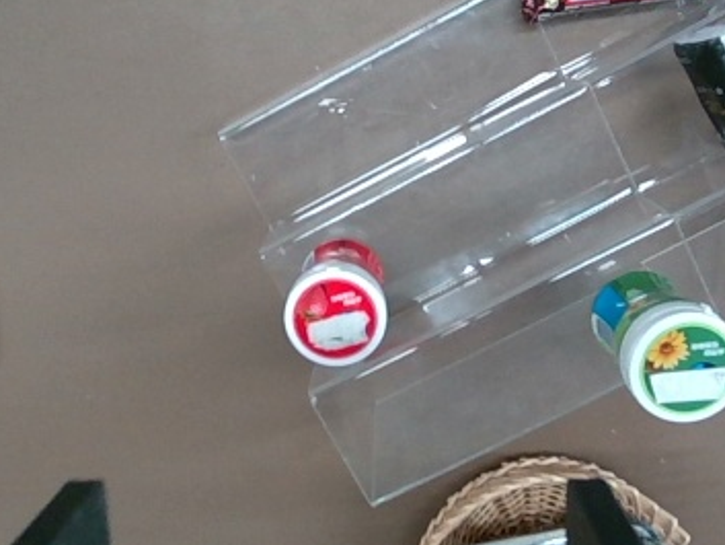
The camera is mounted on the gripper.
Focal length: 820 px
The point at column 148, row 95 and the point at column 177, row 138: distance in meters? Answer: Best guess: 0.035 metres.
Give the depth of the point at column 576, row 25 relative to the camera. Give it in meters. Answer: Close to 0.528 metres.
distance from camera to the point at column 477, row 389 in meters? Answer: It's 0.506 metres away.
